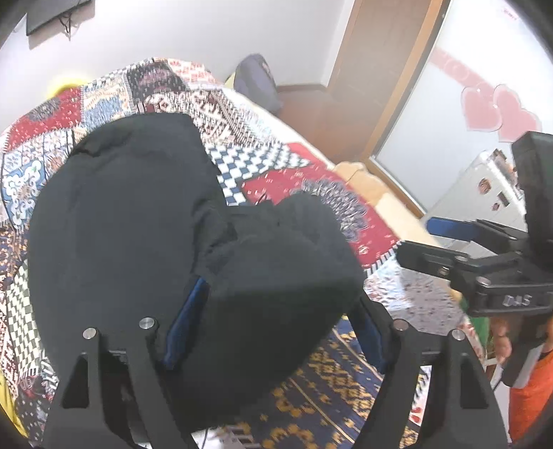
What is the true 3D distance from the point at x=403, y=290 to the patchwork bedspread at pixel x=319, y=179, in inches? Approximately 8.2 inches.
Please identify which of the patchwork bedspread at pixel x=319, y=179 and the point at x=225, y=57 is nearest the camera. The patchwork bedspread at pixel x=319, y=179.
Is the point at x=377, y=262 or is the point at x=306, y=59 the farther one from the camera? The point at x=306, y=59.
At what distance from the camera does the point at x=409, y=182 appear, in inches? Approximately 39.8 inches.
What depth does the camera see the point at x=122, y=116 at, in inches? Approximately 12.9 inches.
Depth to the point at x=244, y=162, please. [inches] Approximately 13.2 inches.
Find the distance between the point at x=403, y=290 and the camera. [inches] Approximately 9.7 inches.
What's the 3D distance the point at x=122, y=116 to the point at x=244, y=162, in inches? Approximately 11.7 inches.
